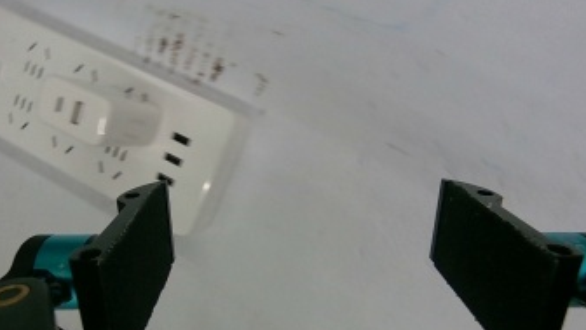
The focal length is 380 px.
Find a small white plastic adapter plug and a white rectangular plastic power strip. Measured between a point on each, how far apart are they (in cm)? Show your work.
Small white plastic adapter plug: pixel (93, 110), depth ≈ 21.9 cm
White rectangular plastic power strip: pixel (58, 93), depth ≈ 22.5 cm
Offset in the image plane ≈ 2.7 cm
Depth offset = 22.5 - 21.9 = 0.6 cm
Distance = sqrt(offset in the image plane^2 + depth offset^2) = sqrt(2.7^2 + 0.6^2) = 2.8 cm
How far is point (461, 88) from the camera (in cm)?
21.9
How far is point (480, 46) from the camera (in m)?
0.215
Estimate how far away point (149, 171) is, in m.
0.245
